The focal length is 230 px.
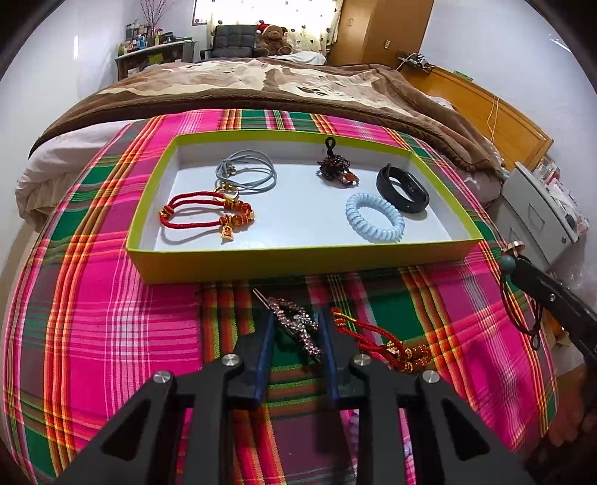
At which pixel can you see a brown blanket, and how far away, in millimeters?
(261,86), 616 millimeters

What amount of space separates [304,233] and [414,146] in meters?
0.33

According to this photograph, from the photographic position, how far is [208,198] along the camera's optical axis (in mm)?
173

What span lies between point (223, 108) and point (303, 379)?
19.81 inches

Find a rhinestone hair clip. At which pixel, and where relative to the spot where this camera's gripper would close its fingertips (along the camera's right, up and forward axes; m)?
(297, 325), offset (0.001, -0.002, -0.010)

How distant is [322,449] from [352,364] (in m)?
0.06

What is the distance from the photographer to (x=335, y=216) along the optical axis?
18.3cm

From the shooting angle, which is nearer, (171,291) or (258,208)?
(171,291)

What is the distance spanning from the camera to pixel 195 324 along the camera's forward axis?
0.12 metres

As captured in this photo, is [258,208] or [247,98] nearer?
[258,208]

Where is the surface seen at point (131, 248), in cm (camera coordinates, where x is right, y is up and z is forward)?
(-9.0, 0.5, 10.3)

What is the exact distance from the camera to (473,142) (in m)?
0.61

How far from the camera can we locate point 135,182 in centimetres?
17.7

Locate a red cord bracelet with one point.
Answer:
(207, 216)

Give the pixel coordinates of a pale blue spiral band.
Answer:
(374, 217)

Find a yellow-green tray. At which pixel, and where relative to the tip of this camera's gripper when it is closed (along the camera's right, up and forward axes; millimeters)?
(299, 261), offset (2, 32, -2)

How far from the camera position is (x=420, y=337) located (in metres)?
0.13

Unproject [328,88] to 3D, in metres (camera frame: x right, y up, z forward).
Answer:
(0.149, 0.745, 0.808)

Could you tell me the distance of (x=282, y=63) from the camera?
1178 millimetres

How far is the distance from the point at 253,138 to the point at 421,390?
23.3 centimetres

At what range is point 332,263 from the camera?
13.7 centimetres

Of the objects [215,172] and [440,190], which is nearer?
[215,172]

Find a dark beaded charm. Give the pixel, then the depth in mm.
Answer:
[336, 172], 205 mm
